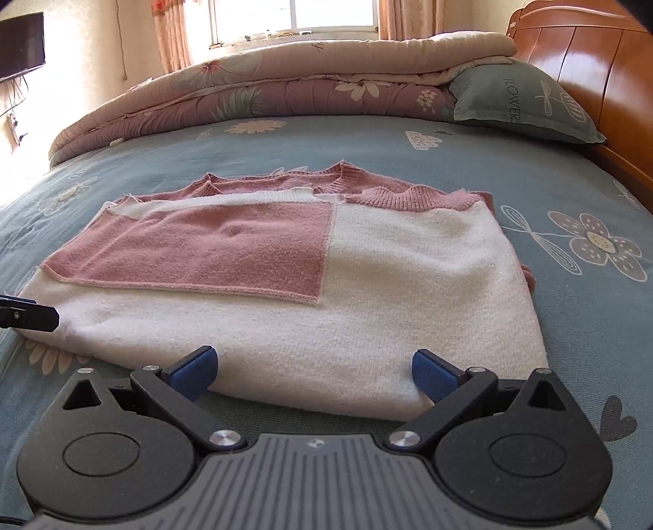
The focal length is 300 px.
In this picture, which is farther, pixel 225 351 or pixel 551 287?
pixel 551 287

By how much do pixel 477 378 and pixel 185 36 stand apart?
8.831 ft

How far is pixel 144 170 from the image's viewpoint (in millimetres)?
481

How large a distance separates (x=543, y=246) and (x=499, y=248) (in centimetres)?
11.2

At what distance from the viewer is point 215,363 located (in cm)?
12.6

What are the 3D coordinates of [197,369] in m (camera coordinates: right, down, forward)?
(-0.046, 0.035, 0.109)

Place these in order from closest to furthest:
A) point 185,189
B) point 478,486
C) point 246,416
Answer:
point 478,486, point 246,416, point 185,189

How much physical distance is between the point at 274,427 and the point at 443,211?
216 millimetres

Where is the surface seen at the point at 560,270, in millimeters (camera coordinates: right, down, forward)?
(226, -9, 213)

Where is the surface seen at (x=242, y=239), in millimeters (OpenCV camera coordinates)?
(-58, -32, 234)

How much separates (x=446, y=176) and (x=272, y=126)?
1.451ft

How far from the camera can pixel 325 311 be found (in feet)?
0.602

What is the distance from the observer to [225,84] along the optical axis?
2.390ft

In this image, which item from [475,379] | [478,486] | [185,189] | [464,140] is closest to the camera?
[478,486]

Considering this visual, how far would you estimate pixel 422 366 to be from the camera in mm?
124

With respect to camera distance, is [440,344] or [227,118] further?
[227,118]

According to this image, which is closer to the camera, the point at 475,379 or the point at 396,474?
the point at 396,474

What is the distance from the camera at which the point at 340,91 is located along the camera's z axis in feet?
2.270

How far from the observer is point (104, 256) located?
0.247 m

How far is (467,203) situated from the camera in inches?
9.83

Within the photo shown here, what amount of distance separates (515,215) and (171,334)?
353 mm

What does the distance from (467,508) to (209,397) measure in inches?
5.89

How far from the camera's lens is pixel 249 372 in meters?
0.148
